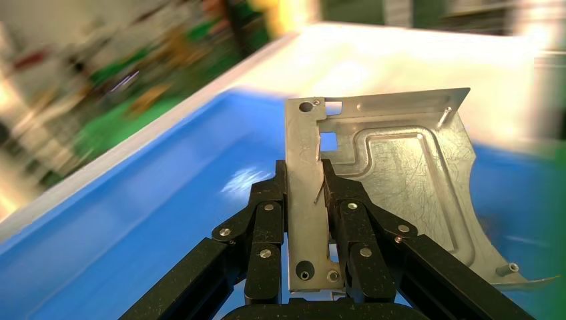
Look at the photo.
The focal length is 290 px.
[request] What's the distance from my viewpoint to pixel 304,182?
[reply] 6.0 in.
[request] Estimate how far pixel 304,182 lies from pixel 306,144 in the physical scene.
[reply] 0.9 in.
[request] From this vantage point, how far off is pixel 306,144?
[reply] 6.4 in.
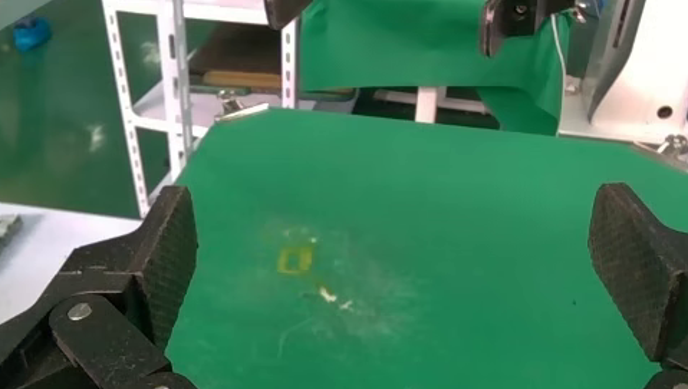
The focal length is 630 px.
[request] What's the distance from my viewpoint to pixel 33,114?
[reply] 78.4 in.
[request] Estimate how far pixel 33,114 lies from pixel 2,119 in the physical scene.
[reply] 3.6 in.
[request] From this vantage point, how far off is pixel 227,208?
[reply] 24.4 in.
